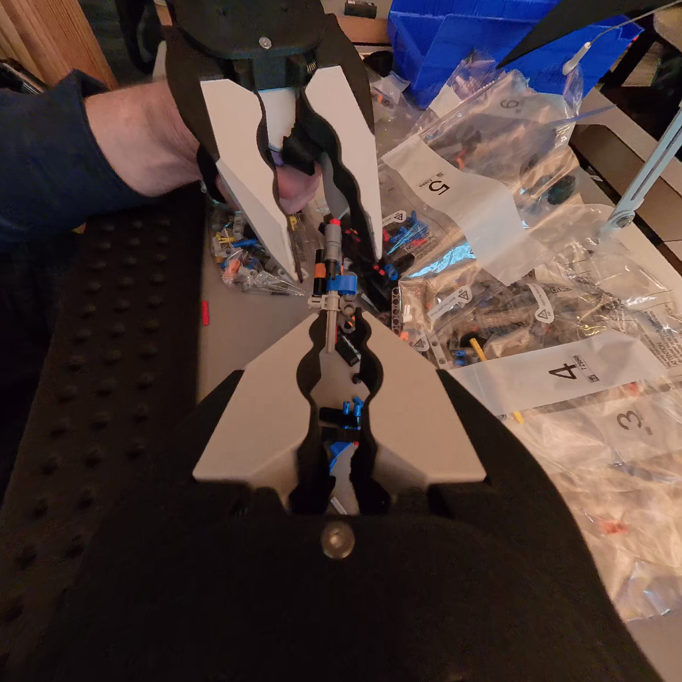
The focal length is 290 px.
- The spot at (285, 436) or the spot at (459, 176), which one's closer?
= spot at (285, 436)
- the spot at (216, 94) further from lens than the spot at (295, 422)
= yes
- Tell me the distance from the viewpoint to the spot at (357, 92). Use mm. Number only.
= 149
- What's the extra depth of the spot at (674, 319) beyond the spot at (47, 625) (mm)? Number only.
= 108
